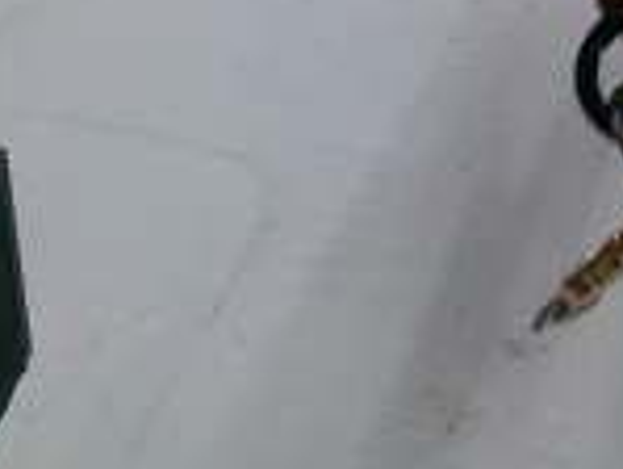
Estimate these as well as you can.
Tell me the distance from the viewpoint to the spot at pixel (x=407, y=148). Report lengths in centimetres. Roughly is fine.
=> 36
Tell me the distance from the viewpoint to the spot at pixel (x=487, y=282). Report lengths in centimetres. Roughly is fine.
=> 31
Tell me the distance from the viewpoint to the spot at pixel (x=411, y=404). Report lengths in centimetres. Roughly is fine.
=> 29
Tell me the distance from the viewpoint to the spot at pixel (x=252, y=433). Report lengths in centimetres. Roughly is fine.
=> 29
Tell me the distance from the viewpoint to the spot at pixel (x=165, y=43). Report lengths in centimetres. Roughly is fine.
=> 42
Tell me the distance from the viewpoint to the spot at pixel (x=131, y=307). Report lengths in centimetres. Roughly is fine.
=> 32
